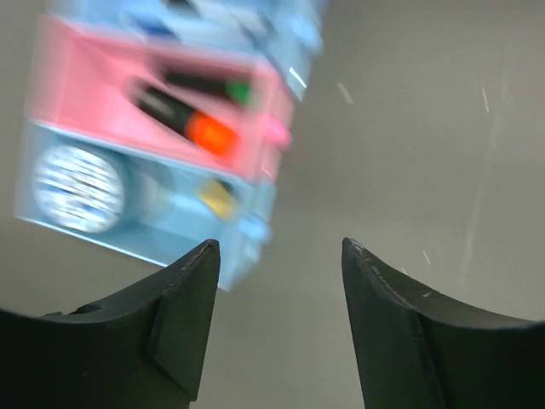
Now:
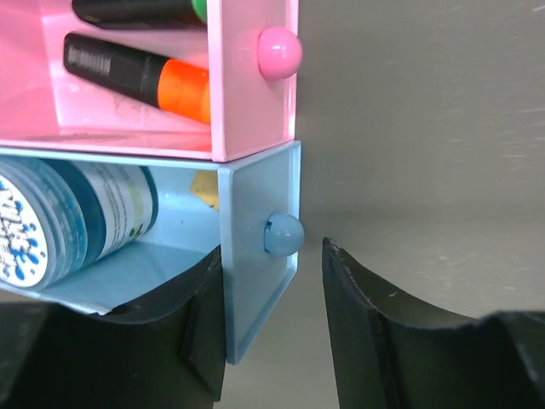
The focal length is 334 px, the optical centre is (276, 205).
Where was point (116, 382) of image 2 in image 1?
on the gripper
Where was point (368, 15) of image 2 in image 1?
[326, 124]
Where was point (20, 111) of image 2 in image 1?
[92, 119]
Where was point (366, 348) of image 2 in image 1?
on the gripper
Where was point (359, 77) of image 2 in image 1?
[316, 153]
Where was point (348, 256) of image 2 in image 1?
on the gripper
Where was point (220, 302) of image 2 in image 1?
on the gripper
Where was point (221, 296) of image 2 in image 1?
on the gripper
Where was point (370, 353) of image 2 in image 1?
on the gripper
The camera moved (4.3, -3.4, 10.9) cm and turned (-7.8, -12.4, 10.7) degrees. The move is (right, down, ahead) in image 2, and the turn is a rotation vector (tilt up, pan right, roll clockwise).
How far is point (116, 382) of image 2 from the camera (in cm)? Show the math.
Same point in image 1: it moves with the camera, so can't triangulate
Depth ~ 5.2 cm
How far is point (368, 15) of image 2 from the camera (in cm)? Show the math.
Same point in image 1: (326, 124)
Lens distortion: small
With the camera's turn undone = (326, 124) rotated by (7.8, 12.4, -10.7) degrees = (385, 52)
Shift in y = 52 - 15 = 37 px
Pixels from centre = 52 - 205 = -153 px
Depth = (focal length * move down - pixels from centre * move ahead) / shift = (334 * (-3.4) - (-153) * 10.9) / 37 = (-1135.6 - (-1667.7)) / 37 = 532.1 / 37 = 14.4 cm
